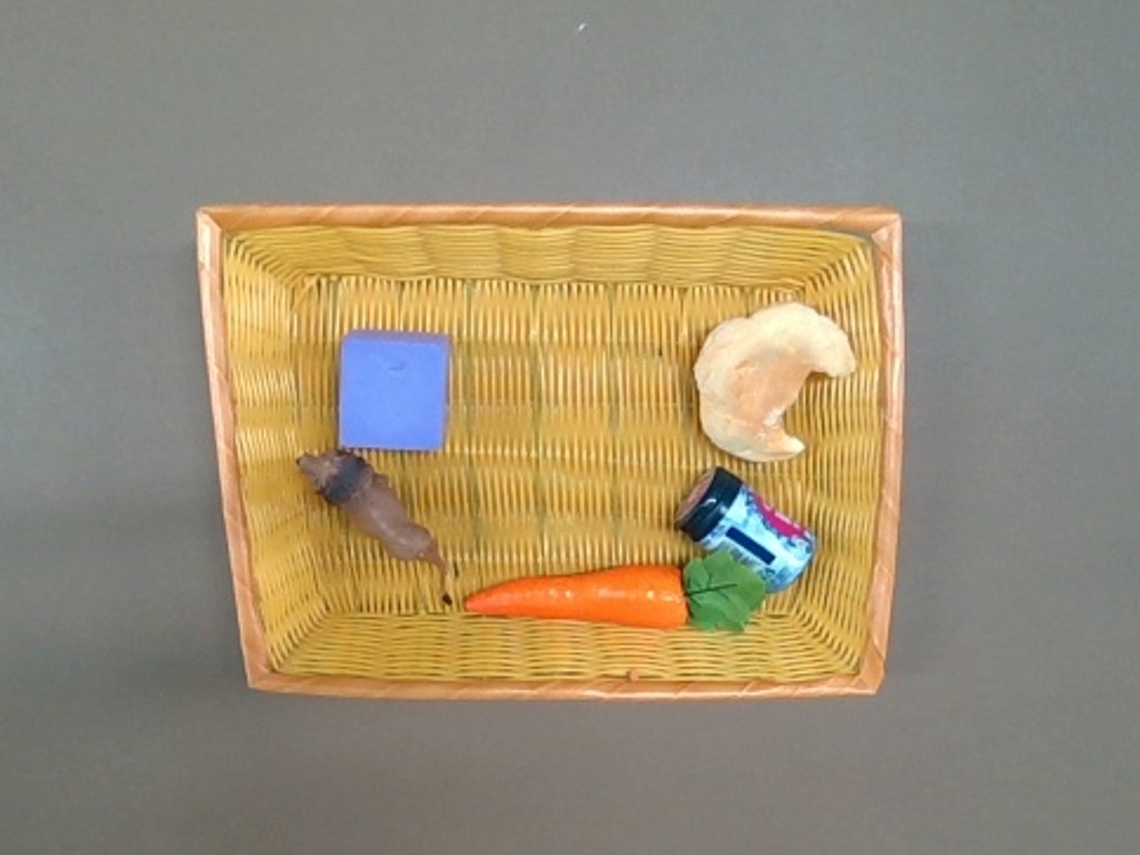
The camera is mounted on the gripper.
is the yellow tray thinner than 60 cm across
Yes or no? yes
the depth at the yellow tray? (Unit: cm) approximately 56.6 cm
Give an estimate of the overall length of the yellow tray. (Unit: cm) approximately 39.4 cm
